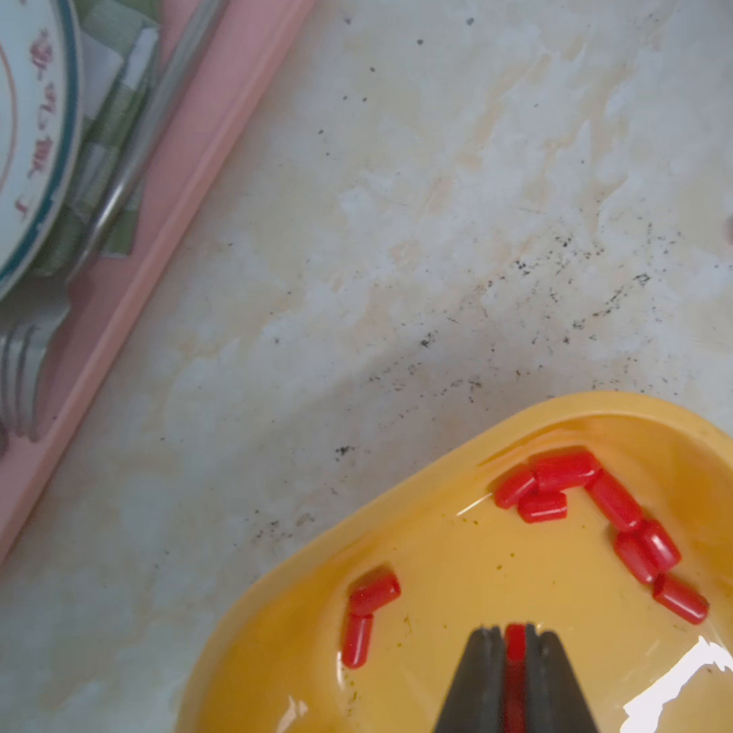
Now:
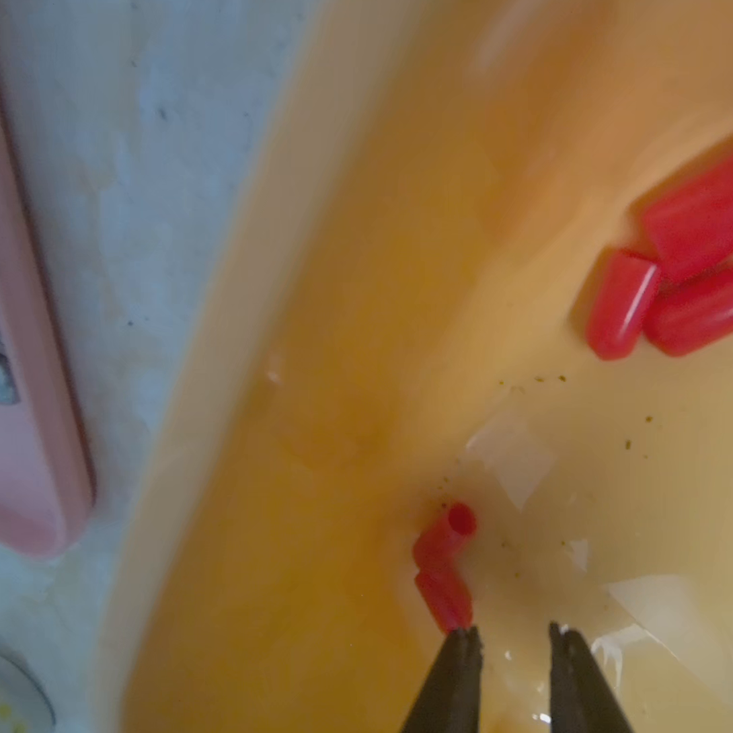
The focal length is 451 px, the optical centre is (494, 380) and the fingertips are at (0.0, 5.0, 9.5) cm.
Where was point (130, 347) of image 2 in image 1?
[148, 454]
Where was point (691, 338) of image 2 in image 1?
[535, 516]
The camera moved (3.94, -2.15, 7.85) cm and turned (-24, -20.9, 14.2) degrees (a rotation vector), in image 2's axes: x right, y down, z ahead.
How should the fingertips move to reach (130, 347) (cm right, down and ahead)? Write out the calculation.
Match in image 1: (148, 454)
Lens distortion: small
Without the rotation = (148, 454) rotated by (24, 20.9, -14.2) degrees = (363, 316)
Shift in x = 363 - 130 = 233 px
Pixels from centre = 363 - 494 = -131 px
Depth = (focal length × move right - pixels from centre × move ahead) / shift = (451 × 3.94 - (-131) × 7.85) / 233 = (1776.94 - (-1028.35)) / 233 = 2805.29 / 233 = 12.0 cm
Right of the camera = (x - centre x) × depth / focal length = (130 - 494) × 12.0 / 451 = -9.7 cm
Down from the camera = (y - centre y) × depth / focal length = (347 - 380) × 12.0 / 451 = -0.9 cm
Offset = (right, down, depth) - fingertips = (-9.7, -0.9, 12.0) - (0.0, 5.0, 9.5) = (-9.7, -5.9, 2.5) cm
Between the fingers? no
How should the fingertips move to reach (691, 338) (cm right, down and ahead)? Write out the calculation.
Match in image 1: (535, 516)
Lens distortion: small, but non-square pixels can throw off triangulation
Depth ≈ 7.6 cm
Right of the camera = (x - centre x) × depth / focal length = (691 - 494) × 7.6 / 451 = 3.3 cm
Down from the camera = (y - centre y) × depth / focal length = (338 - 380) × 7.6 / 451 = -0.7 cm
Offset = (right, down, depth) - fingertips = (3.3, -0.7, 7.6) - (0.0, 5.0, 9.5) = (3.3, -5.7, -1.9) cm
Between the fingers? no
